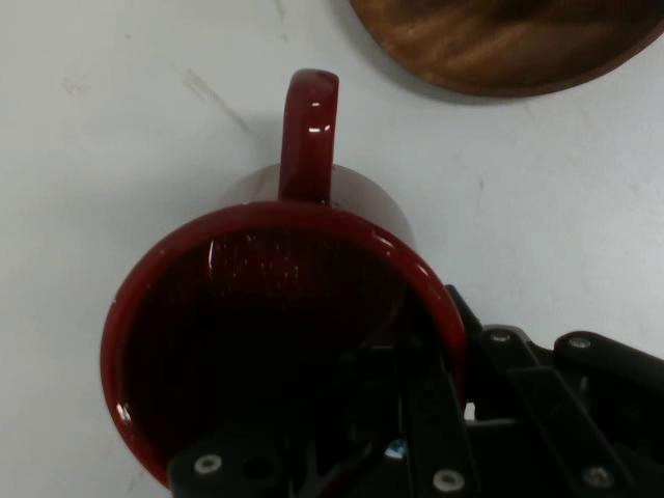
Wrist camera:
Next, the distance between the red mug at (271, 310) and pixel (30, 168). Report lengths in centimeters. 15.2
how far away is the red mug at (271, 310) from the camera in this shot
Report lengths in centimeters. 22.4
How far away from the viewer does pixel (30, 168) sit (centimeters)? 29.6
Given 5 cm, is pixel (258, 438) nearer the camera than that? no
What distance is pixel (75, 160) from the camera at (centimeters)? 29.3
What depth does the camera see pixel (618, 287) at (centimeters)? 26.9
please estimate depth for pixel (171, 53)
Report lengths in centimeters. 28.4
